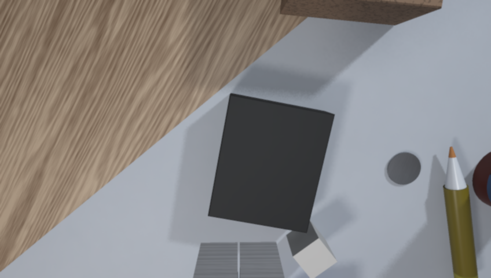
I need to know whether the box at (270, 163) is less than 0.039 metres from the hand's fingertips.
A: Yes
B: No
B: No
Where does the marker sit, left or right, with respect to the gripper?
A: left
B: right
B: right
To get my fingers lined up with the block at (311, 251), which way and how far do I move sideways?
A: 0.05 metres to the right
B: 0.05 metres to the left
A: 0.05 metres to the right
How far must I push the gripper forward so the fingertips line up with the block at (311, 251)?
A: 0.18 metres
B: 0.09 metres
B: 0.09 metres
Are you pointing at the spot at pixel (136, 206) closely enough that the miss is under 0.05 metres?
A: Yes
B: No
B: No
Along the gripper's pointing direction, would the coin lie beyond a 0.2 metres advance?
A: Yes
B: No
B: No
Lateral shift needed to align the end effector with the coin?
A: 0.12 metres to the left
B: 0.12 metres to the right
B: 0.12 metres to the right
